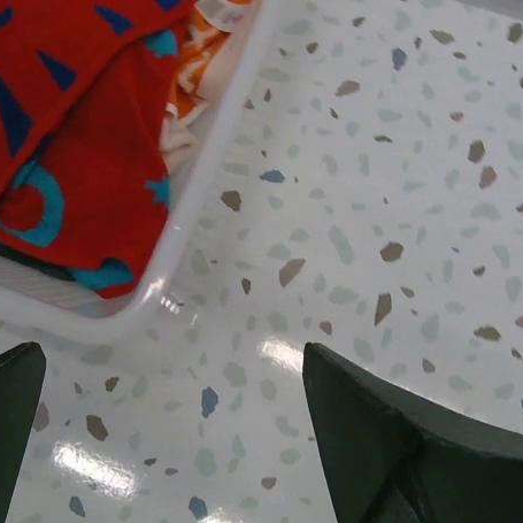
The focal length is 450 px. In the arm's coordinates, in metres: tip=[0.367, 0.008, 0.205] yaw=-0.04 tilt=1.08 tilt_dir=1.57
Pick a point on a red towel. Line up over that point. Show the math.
Red towel: at (75, 74)
Going straight down, the gripper lands at: (197, 372)
Offset right in the image: about -0.076 m
Offset up in the image: about 0.188 m
Image right, in the arm's axes = (cos(yaw), sin(yaw)) = (cos(-0.04), sin(-0.04)) = (0.999, -0.040)
Image up, in the arm's axes = (-sin(yaw), cos(yaw)) = (0.040, 0.999)
Move = offset right * image right + offset up * image up = -0.076 * (0.999, -0.040) + 0.188 * (0.040, 0.999) = (-0.068, 0.191) m
Goal = tip + move = (0.367, 0.008) + (-0.068, 0.191) = (0.299, 0.199) m
Distance to move = sqrt((-0.068)^2 + 0.191^2) = 0.203 m
Lined up already (within 0.02 m)? 0.203 >= 0.02, so no
